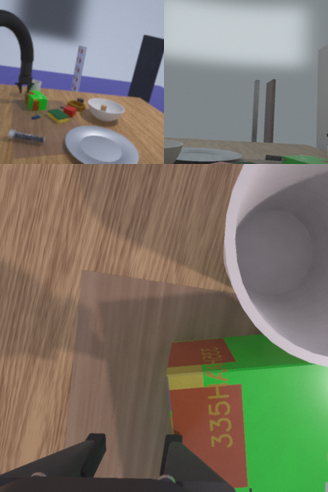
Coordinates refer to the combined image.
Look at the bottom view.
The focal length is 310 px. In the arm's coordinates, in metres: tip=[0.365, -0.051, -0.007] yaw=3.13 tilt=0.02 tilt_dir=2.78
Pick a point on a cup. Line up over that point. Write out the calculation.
Cup: at (325, 253)
Spot straight below the gripper: (151, 388)
Offset right in the image ≈ 0.095 m
Offset up in the image ≈ 0.082 m
Image right, in the arm's axes = (cos(yaw), sin(yaw)) = (cos(3.13), sin(3.13)) = (-1.000, 0.012)
Image up, in the arm's axes = (-sin(yaw), cos(yaw)) = (-0.012, -1.000)
Move = offset right × image right + offset up × image up = 0.095 × (-1.000, 0.012) + 0.082 × (-0.012, -1.000) = (-0.096, -0.081) m
New position = tip + move = (0.365, -0.051) + (-0.096, -0.081) = (0.269, -0.132) m
Distance to move = √((-0.096)² + (-0.081)²) = 0.126 m
Lined up before the move (within 0.02 m)? 0.126 ≥ 0.02, so no
